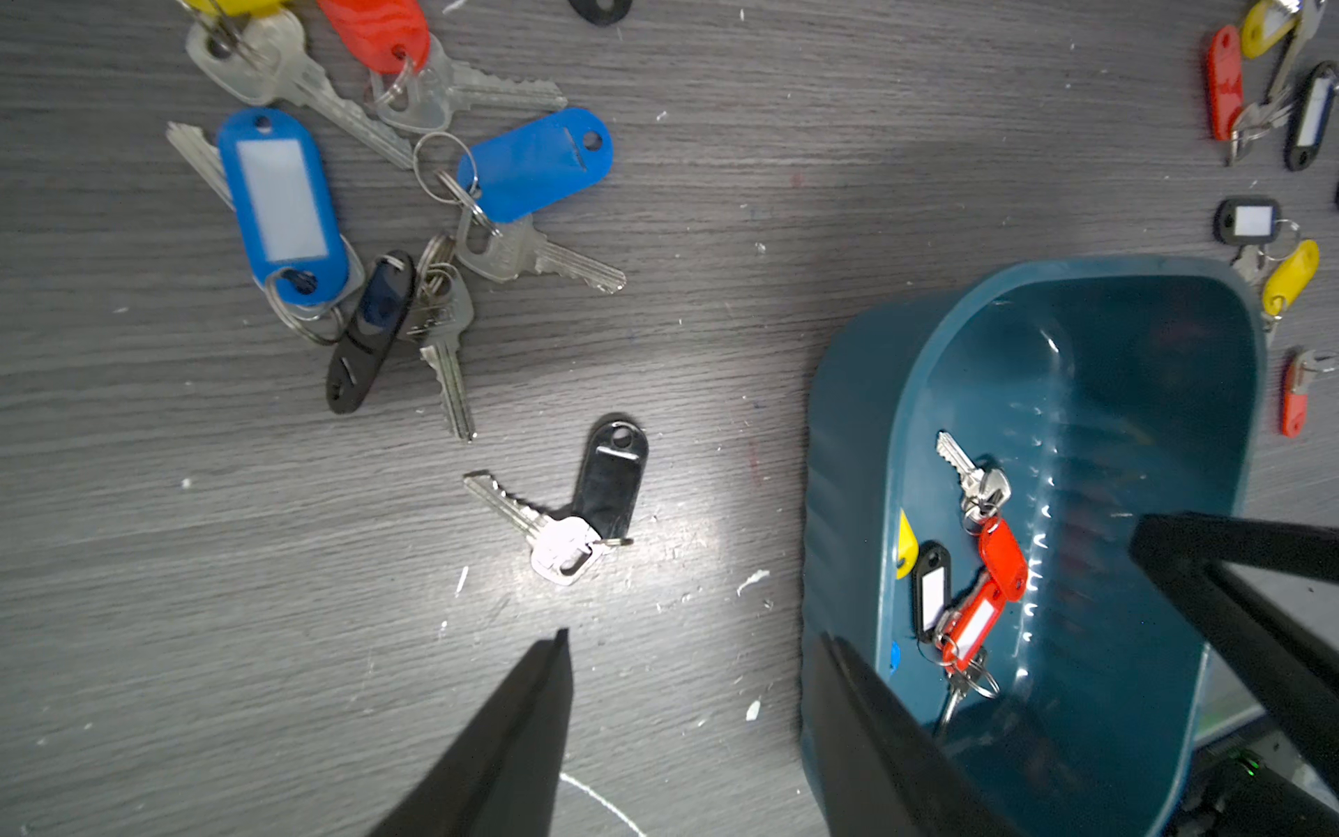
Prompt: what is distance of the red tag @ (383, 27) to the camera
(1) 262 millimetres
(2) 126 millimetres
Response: 2

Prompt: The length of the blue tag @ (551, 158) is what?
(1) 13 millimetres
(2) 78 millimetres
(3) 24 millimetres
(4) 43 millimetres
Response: 4

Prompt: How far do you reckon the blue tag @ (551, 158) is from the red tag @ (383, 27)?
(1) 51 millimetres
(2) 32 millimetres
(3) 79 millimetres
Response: 1

